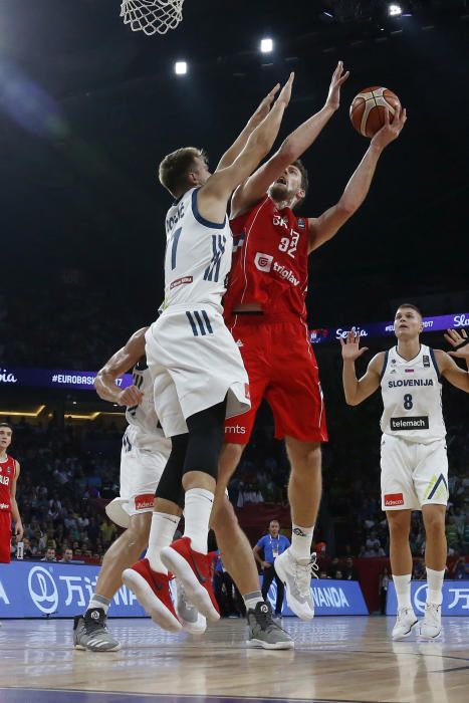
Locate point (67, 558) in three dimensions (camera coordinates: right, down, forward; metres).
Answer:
(-2.79, 3.47, 14.49)

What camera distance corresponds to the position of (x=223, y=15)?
1705 cm

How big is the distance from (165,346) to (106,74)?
15883 millimetres

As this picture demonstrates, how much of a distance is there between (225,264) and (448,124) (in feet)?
62.0

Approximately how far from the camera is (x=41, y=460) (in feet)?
77.6

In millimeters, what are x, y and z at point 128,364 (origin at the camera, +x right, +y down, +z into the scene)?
(-568, 67, 4625)

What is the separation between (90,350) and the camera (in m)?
27.2

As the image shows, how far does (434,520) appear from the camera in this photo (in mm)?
6273

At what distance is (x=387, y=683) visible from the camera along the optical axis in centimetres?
304

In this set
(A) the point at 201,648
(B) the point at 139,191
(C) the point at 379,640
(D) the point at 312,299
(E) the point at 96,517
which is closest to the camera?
(A) the point at 201,648

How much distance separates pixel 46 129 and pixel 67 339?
26.1 feet

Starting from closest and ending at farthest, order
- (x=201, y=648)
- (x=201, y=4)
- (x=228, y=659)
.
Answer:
(x=228, y=659) → (x=201, y=648) → (x=201, y=4)

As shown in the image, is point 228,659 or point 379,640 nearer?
point 228,659

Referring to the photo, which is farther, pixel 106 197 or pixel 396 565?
pixel 106 197

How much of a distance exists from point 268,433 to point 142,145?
10226 mm

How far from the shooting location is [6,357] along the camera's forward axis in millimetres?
25875

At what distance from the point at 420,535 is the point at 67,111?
42.0ft

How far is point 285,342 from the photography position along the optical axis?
15.2ft

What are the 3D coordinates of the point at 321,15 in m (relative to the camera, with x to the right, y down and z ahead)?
(1.73, -6.67, 17.20)

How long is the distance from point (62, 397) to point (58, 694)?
83.0 feet

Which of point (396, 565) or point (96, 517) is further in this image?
point (96, 517)

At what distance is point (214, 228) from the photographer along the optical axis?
3.94 meters

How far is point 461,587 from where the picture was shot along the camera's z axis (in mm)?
14273
